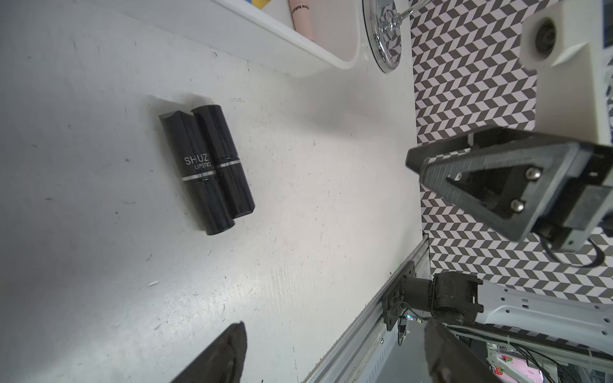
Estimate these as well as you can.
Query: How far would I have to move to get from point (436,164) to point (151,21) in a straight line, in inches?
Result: Looks like 8.0 in.
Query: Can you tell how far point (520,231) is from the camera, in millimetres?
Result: It's about 149 mm away.
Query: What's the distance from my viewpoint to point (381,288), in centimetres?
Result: Point (381,288) sits about 42.9 cm away.
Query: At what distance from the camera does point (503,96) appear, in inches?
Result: It's 23.0 in away.
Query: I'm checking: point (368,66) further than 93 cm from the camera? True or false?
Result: False
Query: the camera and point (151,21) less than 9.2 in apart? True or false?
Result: True
